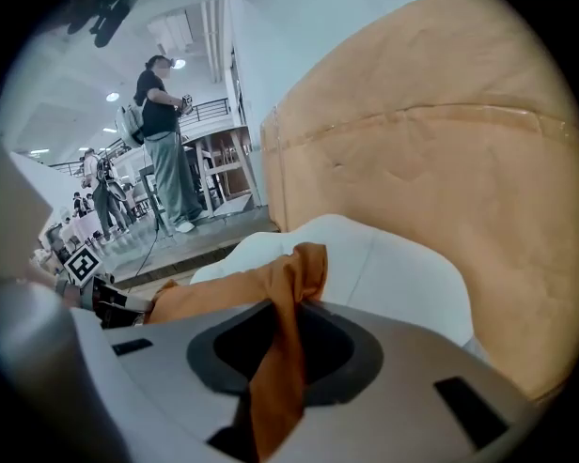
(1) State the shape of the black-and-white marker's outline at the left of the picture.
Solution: It is square, tilted to look like a diamond.
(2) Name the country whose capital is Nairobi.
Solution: Kenya
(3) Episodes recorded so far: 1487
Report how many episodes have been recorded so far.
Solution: 1487 episodes have been recorded so far.
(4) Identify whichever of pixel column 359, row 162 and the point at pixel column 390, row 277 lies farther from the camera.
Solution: pixel column 359, row 162
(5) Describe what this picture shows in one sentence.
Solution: A wide-angle view from a gripper shows an orange-brown cloth held in its jaws, with a white rounded object and a tan panel behind it and people standing in a large bright room.
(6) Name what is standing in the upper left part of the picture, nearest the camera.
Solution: It is a person in a dark top and loose grey-green trousers.
